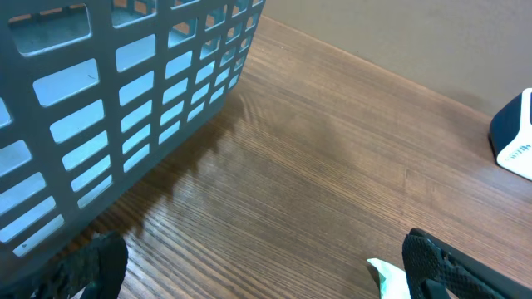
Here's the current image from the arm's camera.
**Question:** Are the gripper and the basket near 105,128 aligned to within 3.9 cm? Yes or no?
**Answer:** No.

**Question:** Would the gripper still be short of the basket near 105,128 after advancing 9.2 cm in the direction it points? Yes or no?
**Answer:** No.

